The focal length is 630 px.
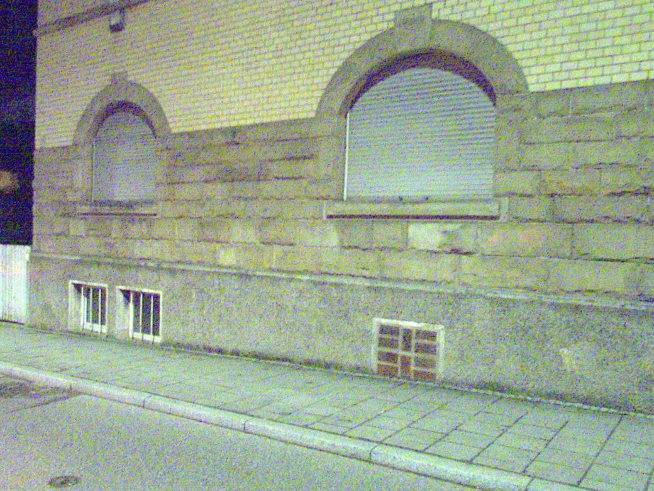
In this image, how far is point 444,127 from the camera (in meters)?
6.72

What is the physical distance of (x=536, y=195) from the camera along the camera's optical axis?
20.0ft

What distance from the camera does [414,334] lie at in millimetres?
6627

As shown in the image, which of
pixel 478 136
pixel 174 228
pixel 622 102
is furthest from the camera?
pixel 174 228

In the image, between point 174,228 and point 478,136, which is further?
point 174,228

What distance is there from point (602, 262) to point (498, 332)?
1.05 meters

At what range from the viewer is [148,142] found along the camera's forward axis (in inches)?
356

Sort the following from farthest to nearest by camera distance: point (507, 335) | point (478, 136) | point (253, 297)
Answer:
point (253, 297), point (478, 136), point (507, 335)

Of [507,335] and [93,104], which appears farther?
[93,104]

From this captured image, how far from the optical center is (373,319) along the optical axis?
6812 millimetres

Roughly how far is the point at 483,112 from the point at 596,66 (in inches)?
41.3

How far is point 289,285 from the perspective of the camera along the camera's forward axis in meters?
7.37

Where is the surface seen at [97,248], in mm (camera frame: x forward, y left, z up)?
(9290, 3545, -43)

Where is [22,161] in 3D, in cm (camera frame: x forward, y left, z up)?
(2145, 1110, 299)

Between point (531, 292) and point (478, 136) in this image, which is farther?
point (478, 136)

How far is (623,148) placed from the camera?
18.7ft

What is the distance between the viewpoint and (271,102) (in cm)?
759

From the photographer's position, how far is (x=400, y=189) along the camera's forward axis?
697cm

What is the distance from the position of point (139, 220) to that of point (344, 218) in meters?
3.35

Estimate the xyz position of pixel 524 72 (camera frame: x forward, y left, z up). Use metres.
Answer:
(6.05, -1.74, 1.52)

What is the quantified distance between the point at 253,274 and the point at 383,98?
2.50 m

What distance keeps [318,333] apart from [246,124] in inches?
104

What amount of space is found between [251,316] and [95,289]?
11.3ft
